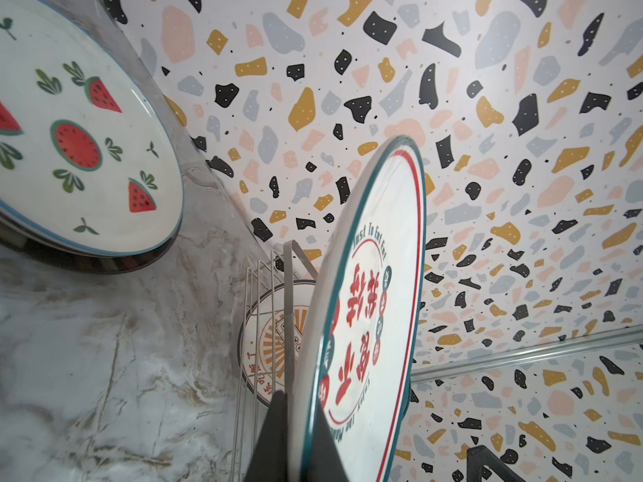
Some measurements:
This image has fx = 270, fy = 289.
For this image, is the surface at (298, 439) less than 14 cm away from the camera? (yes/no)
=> yes
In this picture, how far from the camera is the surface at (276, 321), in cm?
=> About 39.3 cm from the camera.
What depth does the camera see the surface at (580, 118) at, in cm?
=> I'd say 49.9 cm.
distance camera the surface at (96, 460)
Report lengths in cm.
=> Maybe 17.7 cm.
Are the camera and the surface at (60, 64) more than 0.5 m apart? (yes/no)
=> no
